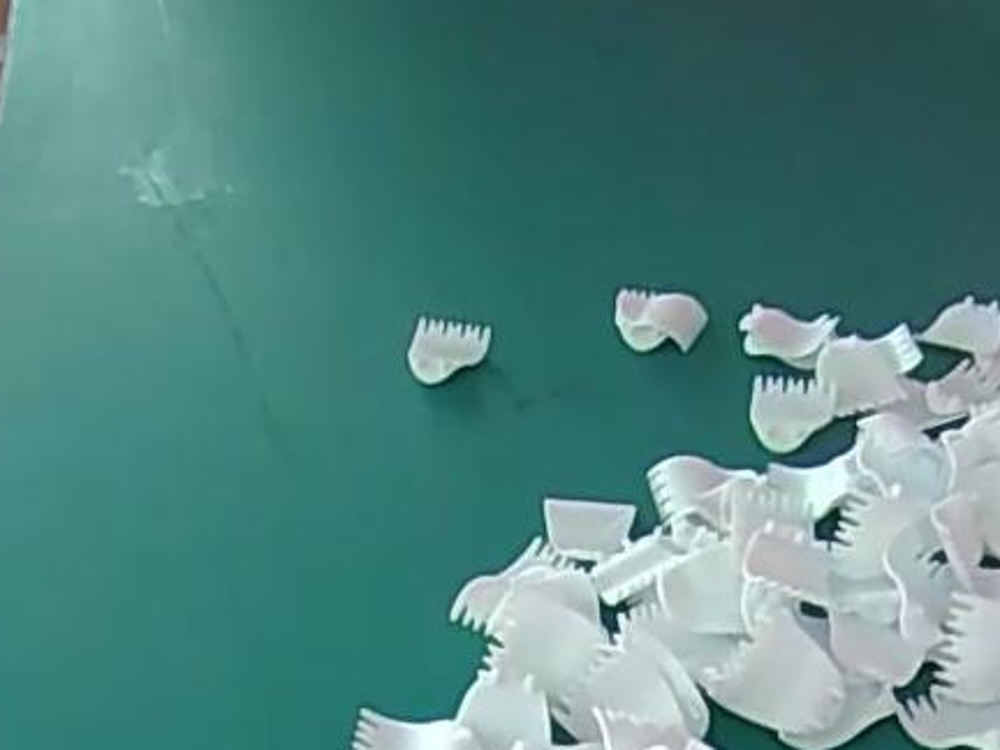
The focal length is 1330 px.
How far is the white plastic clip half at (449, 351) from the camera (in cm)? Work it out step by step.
Edges: (406, 351), (488, 351)
Actual size ≈ 4.4 cm
Size in pixels = 488 - 406 = 82 px
Depth = focal length × actual size / size in pixels = 1330 × 4.4 / 82 = 71.4 cm
